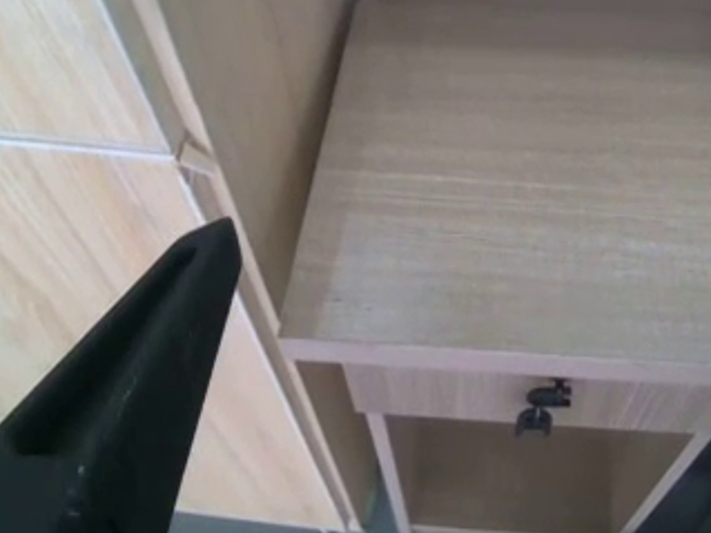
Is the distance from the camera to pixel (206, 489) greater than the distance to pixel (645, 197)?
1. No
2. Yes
2
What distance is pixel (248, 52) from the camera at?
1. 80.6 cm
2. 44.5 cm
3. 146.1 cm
2
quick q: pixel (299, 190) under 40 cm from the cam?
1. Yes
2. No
2
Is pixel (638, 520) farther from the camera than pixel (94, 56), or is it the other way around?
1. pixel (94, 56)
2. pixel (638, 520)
2
